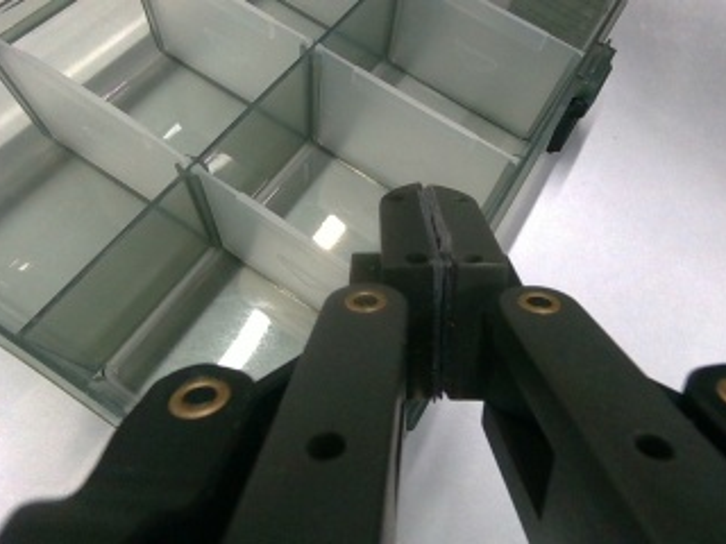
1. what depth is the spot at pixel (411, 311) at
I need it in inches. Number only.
3.3
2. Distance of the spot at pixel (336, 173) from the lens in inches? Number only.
6.4
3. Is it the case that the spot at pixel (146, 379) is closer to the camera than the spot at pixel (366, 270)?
No
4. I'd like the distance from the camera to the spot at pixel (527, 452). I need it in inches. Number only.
2.7
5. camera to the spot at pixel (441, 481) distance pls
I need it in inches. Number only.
5.0
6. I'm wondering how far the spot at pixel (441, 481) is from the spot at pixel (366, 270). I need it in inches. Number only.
2.8
